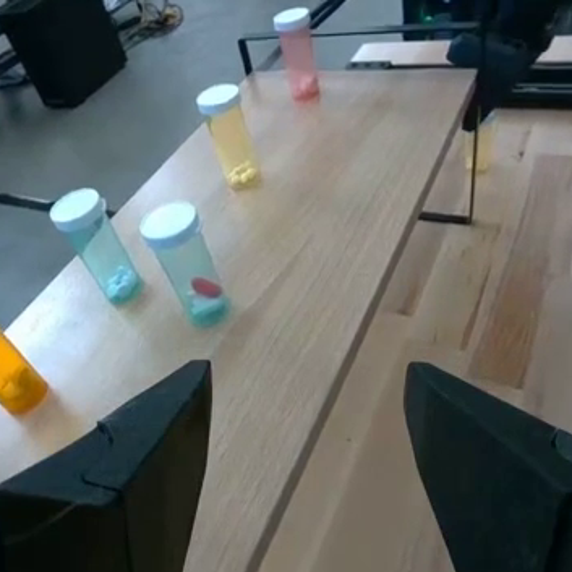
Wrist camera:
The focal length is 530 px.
If this photo were rotated 90 degrees clockwise, would the white cap near column 167, row 227 end up nearer the top or bottom?
1) top 2) bottom
1)
Suppose the picture is mirrored top-to-bottom. Is the white cap near column 167, row 227 then to the right or left of the pink bottle near column 294, row 47?
1) left 2) right
1)
